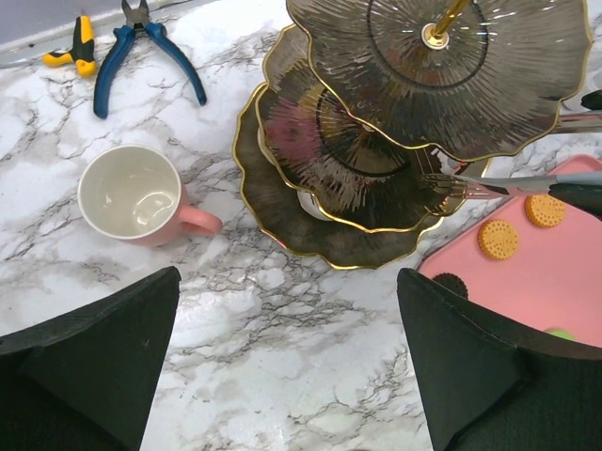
**Which way should someone move the pink mug so it appears centred left-to-right in the photo, with the camera unchanged? Return JSON.**
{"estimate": "right"}

**Is the yellow cookie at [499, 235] more than 50 cm distant from the gripper fingertips along a straight line? Return JSON.**
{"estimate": false}

